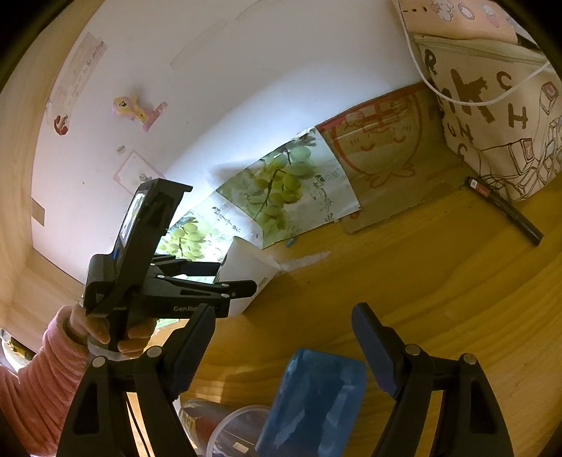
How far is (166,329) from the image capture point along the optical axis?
0.383 m

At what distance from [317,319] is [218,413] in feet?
0.455

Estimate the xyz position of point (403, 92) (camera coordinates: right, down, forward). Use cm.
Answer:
(14.0, -18.4, 17.7)

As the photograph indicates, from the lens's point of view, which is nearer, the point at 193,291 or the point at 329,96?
the point at 193,291

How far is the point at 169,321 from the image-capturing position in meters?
0.389

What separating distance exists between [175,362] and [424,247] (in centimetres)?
21.9

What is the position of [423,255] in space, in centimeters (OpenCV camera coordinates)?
(13.5, 0.7, 17.9)

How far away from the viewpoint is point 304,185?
28.8cm

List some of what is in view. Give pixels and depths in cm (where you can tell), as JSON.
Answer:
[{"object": "blue pack", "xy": [313, 401], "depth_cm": 12.2}, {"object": "cup", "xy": [246, 271], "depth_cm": 24.1}, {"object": "clear container", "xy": [235, 432]}, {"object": "black pen", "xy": [506, 211]}, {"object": "lettered tote bag", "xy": [499, 116]}]

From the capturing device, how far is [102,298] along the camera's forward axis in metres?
0.112

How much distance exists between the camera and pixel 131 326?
0.469 feet

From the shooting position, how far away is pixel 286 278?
10.66 inches

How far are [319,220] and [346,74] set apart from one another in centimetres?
19.0

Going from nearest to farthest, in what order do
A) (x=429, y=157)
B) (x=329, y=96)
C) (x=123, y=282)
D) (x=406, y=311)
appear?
1. (x=123, y=282)
2. (x=406, y=311)
3. (x=329, y=96)
4. (x=429, y=157)

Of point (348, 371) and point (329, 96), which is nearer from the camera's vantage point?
point (348, 371)

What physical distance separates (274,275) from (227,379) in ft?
0.494

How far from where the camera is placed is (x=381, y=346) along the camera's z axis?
0.076m

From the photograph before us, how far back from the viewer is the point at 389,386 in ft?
0.208
